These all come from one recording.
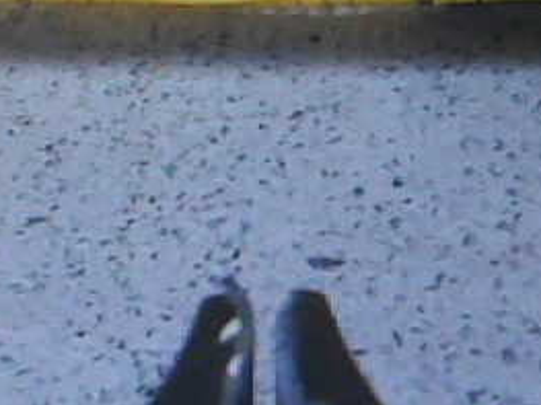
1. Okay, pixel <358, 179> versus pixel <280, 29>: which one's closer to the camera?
pixel <358, 179>
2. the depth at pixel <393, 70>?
roughly 21.1 centimetres
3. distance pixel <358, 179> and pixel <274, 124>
roughly 2.4 centimetres
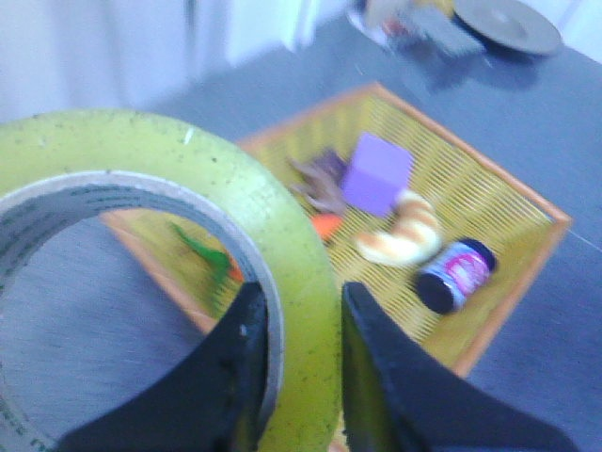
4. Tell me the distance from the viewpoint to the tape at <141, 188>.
roughly 10.1 centimetres
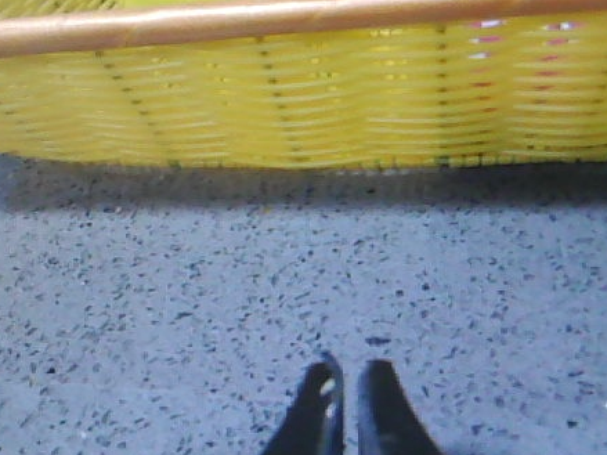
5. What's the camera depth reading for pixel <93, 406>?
roughly 17.3 centimetres
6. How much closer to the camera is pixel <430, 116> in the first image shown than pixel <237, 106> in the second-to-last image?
41.0 centimetres
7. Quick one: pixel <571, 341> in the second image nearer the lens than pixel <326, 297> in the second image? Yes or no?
no
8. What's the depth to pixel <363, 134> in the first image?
roughly 19.8 centimetres
